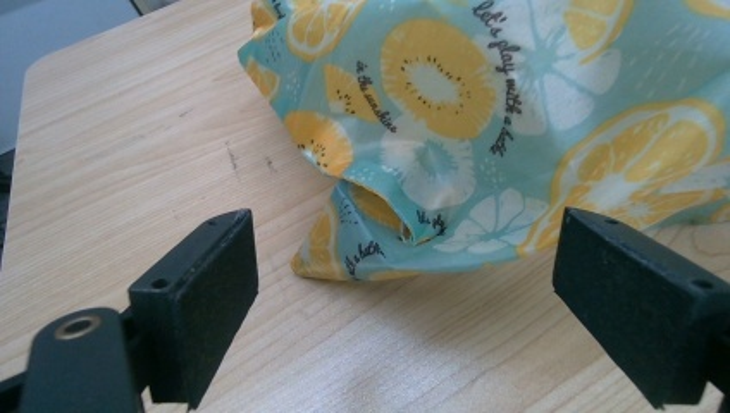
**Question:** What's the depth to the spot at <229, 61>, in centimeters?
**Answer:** 31.4 centimeters.

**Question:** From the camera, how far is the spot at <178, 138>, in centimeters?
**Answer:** 26.5 centimeters.

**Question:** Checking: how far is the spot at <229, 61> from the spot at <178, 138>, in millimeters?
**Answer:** 91 millimeters.

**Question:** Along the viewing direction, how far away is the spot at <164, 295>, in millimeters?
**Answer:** 63 millimeters.

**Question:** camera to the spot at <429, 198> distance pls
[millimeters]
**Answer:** 138 millimeters.

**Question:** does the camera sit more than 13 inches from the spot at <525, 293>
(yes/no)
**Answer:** No.

